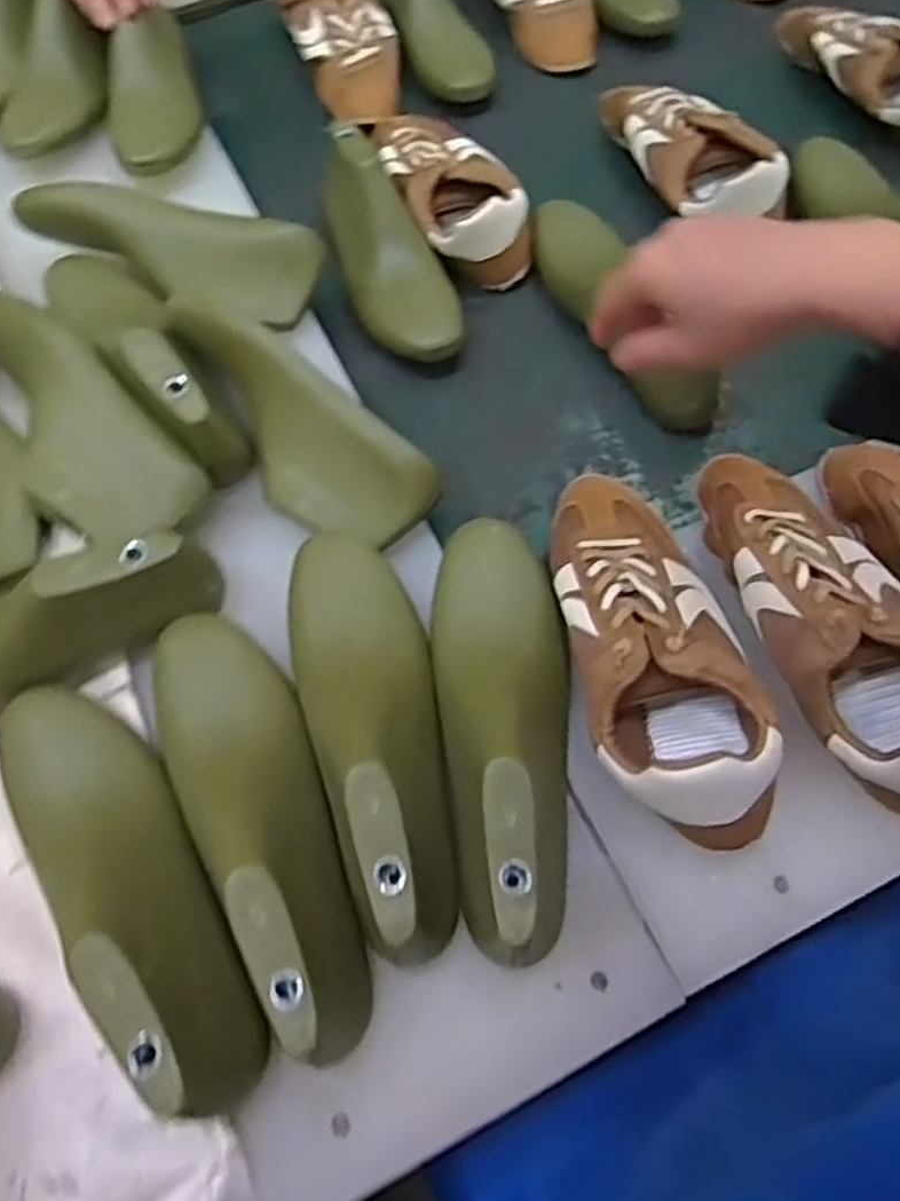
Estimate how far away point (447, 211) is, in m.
0.735
